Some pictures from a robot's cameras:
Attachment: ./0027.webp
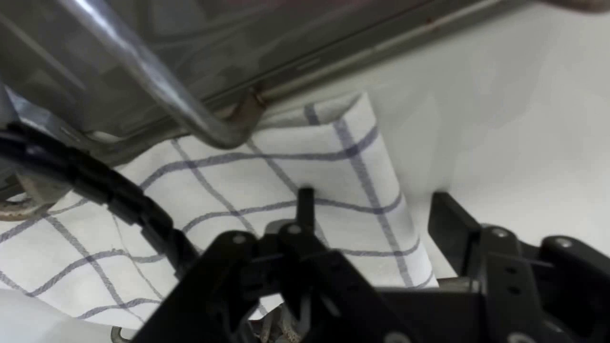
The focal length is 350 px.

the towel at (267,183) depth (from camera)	16 centimetres
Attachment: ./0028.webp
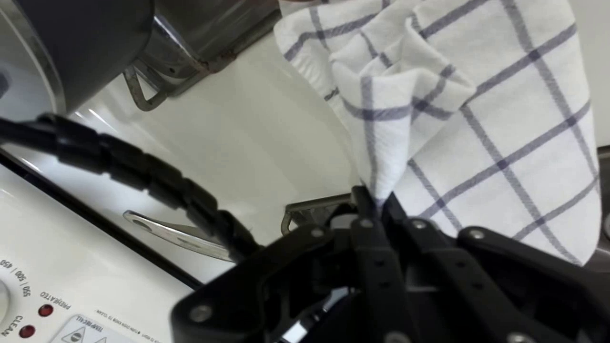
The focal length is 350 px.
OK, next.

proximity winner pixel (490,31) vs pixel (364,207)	pixel (364,207)
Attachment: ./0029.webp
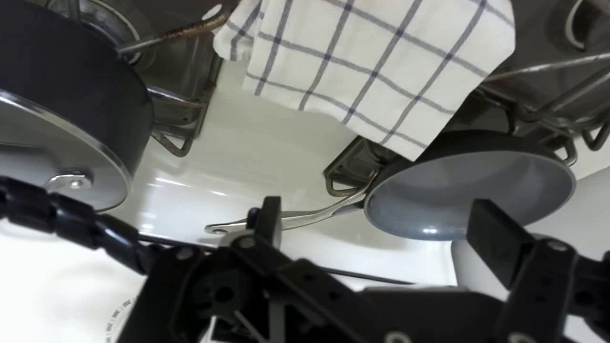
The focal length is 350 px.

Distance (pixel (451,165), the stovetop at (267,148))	22 centimetres
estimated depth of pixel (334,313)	8 centimetres
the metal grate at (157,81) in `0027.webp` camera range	9 centimetres
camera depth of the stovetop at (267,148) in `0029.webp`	44 centimetres
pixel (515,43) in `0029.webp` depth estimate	30 centimetres
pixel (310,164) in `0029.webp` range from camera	46 centimetres
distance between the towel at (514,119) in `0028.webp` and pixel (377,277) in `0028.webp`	14 centimetres
